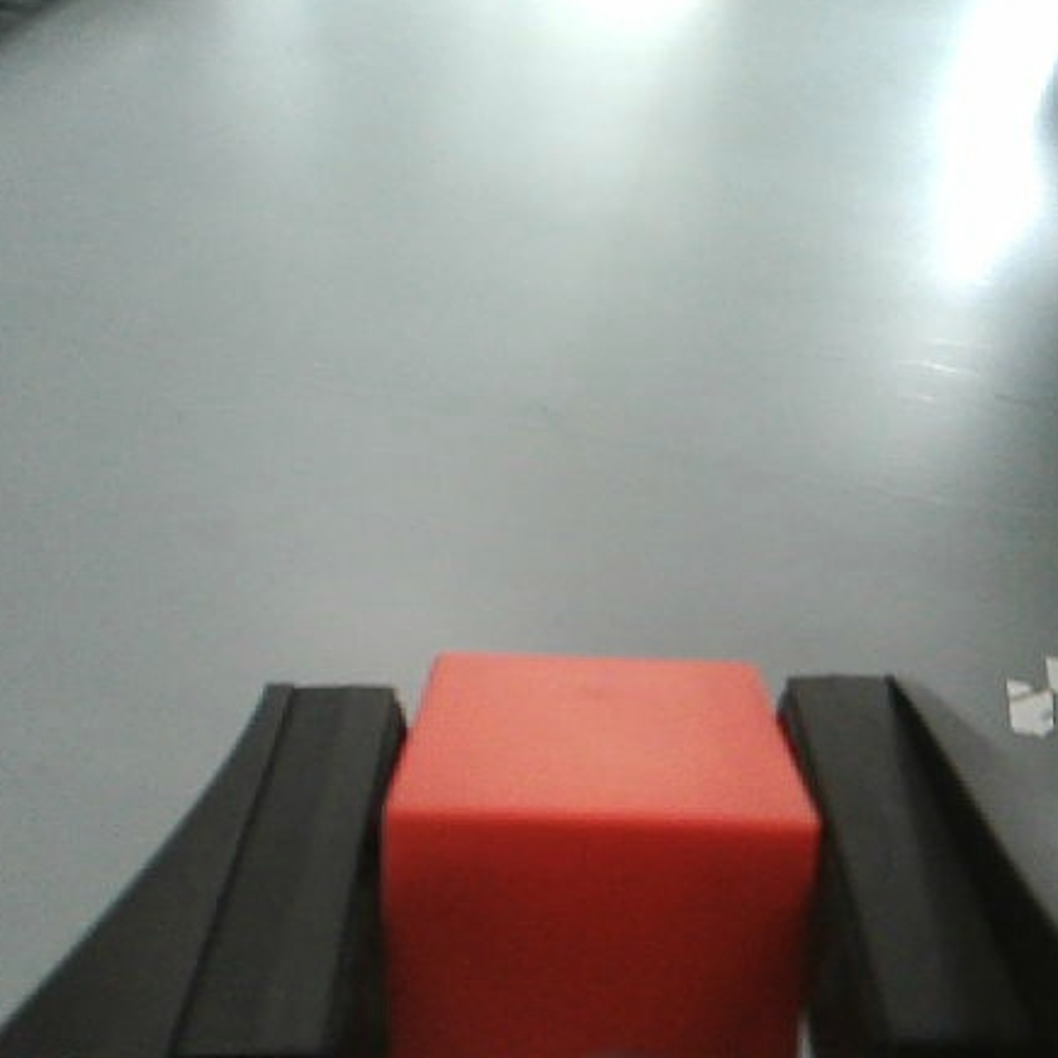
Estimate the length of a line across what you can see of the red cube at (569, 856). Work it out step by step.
Real size: about 3.5 cm
Edge pixels: (385, 856), (815, 856)
Size in the image = 815 - 385 = 430 px
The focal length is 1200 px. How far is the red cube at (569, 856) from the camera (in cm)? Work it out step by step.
Depth = focal length * real size / size in the image = 1200 * 3.5 / 430 = 9.8 cm
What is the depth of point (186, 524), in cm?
154.0
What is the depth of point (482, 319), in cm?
191.9
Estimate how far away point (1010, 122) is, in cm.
256.7
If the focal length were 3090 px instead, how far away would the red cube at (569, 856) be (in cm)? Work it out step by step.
Depth = focal length * real size / size in the image = 3090 * 3.5 / 430 = 25.2 cm
